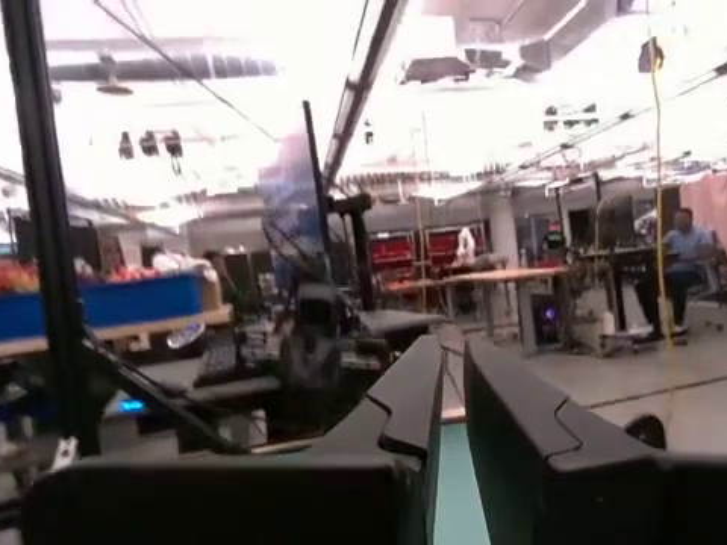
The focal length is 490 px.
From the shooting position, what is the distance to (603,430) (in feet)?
0.202

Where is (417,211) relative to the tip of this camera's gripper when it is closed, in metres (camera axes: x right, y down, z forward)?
(0.560, -0.667, 5.009)

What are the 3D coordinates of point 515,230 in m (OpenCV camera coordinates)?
(1.654, -0.451, 5.146)

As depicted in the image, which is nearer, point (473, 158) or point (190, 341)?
point (190, 341)

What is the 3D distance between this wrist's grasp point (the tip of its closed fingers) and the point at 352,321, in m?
0.564

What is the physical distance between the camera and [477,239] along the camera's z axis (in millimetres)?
5171

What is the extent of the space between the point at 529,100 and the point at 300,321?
16.405 ft

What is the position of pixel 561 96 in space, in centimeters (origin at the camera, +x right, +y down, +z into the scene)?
(205.4, -183.1, 487.8)

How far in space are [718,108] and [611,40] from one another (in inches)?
52.62

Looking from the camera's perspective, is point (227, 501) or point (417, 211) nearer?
point (227, 501)

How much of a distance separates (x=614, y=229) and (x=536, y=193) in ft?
2.879

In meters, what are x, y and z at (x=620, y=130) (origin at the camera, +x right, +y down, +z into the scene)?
(2.682, -1.479, 4.852)

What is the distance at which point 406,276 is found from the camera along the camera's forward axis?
5.159 m

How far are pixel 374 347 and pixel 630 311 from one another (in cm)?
482.5

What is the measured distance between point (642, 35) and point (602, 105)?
72.3 centimetres

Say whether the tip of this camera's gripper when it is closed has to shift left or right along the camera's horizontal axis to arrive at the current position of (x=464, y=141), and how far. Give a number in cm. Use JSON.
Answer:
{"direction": "right", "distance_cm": 102.7}

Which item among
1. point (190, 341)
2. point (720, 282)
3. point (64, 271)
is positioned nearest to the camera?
point (64, 271)

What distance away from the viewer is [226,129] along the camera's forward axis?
4.413 m

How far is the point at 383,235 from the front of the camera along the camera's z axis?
5125 millimetres

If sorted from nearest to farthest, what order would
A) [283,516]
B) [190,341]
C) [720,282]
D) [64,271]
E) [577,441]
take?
[283,516]
[577,441]
[64,271]
[190,341]
[720,282]

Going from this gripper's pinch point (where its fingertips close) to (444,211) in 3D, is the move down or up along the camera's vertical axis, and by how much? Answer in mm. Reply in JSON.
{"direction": "up", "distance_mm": 672}

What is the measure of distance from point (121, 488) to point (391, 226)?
5.119m

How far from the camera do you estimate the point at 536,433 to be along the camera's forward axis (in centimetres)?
6.2

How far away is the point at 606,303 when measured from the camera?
466.0 cm

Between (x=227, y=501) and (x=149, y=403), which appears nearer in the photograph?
(x=227, y=501)

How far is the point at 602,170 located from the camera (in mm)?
4956

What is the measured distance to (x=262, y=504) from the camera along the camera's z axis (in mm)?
34
